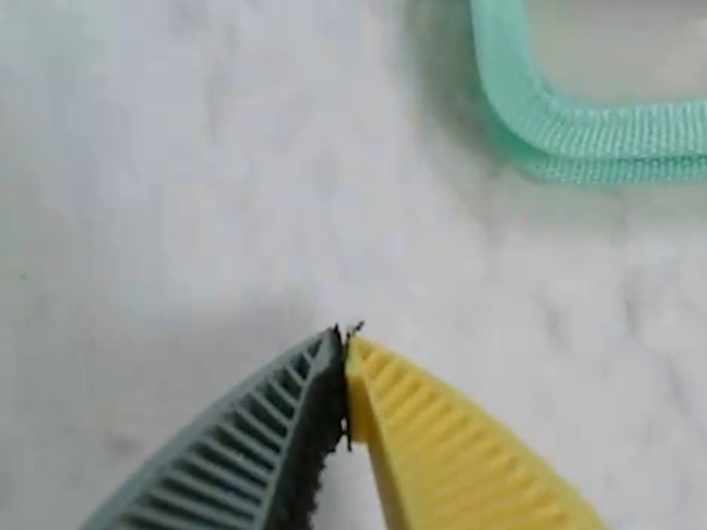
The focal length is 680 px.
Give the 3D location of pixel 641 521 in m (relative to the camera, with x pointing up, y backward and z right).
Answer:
(-0.062, -0.167, 0.070)

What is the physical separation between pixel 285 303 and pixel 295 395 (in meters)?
0.06

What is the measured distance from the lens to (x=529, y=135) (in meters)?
0.17

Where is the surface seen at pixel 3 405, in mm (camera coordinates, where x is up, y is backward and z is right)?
(-36, -186, -91)

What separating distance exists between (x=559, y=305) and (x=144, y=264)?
111 mm

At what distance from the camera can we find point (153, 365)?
0.600ft

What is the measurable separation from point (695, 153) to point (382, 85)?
84 mm

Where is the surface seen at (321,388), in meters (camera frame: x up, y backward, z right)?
(-0.022, -0.123, -0.006)

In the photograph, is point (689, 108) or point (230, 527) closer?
point (230, 527)

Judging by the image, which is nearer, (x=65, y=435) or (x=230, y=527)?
(x=230, y=527)

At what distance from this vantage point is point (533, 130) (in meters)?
0.17

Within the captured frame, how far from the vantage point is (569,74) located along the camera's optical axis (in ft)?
0.60

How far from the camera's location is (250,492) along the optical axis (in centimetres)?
9.5

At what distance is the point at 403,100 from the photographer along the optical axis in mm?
187

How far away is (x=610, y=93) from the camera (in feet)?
0.59

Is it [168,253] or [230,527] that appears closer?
[230,527]

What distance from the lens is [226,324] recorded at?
183 mm

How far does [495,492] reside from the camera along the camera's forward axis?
0.303ft

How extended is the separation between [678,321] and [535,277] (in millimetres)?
38

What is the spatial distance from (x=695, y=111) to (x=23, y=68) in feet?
0.60

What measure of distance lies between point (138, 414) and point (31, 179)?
0.07 metres
